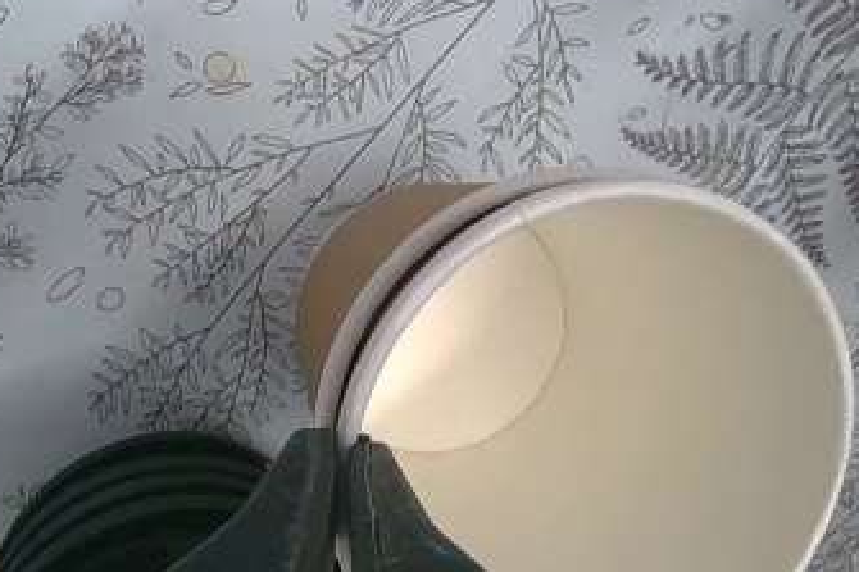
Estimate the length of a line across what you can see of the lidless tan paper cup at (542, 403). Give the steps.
Real size ≈ 8.7 cm
Edges: (316, 403), (850, 403)
Apparent size = 850 - 316 = 534 px
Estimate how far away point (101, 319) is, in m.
0.25
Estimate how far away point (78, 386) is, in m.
0.25
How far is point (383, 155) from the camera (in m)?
0.26
